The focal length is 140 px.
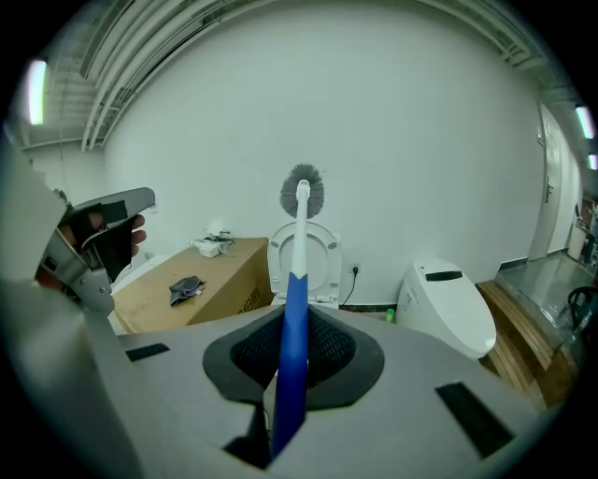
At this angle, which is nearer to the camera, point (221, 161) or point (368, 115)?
point (368, 115)

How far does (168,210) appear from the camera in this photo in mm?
1013

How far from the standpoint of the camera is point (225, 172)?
0.813 metres

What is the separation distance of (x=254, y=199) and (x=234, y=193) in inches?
5.87

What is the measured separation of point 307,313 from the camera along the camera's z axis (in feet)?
0.322

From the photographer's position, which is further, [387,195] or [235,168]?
[235,168]

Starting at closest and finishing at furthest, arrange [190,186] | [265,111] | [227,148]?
1. [265,111]
2. [227,148]
3. [190,186]

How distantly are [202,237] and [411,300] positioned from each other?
59.48 inches

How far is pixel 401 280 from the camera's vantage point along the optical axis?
83.4cm

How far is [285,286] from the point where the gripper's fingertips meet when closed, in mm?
628

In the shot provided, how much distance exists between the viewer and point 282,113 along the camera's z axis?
0.642 metres

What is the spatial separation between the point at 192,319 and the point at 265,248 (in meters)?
0.580

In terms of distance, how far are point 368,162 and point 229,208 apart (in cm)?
89.8

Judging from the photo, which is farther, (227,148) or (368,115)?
(227,148)

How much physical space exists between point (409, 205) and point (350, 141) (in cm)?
48.5

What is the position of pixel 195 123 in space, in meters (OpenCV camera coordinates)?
(-0.757, -0.832, 0.720)

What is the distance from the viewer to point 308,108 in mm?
610

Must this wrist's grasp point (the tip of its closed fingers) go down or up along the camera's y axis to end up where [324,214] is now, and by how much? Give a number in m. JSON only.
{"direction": "up", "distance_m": 0.181}

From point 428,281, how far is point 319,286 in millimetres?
593

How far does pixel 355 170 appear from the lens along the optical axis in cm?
68.6

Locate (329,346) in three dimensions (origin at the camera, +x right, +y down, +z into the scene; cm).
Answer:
(1.8, 6.6, 7.1)

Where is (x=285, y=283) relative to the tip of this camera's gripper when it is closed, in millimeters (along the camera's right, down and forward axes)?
(-64, 180, 585)

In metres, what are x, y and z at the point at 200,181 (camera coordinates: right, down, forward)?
(-0.721, -0.408, 0.866)

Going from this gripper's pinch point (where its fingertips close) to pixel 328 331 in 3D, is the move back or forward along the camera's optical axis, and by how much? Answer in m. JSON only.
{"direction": "back", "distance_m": 0.032}

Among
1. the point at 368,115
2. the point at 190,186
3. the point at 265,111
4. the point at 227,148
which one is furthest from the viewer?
the point at 190,186

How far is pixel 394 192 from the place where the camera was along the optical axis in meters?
0.676

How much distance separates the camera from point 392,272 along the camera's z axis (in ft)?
2.721
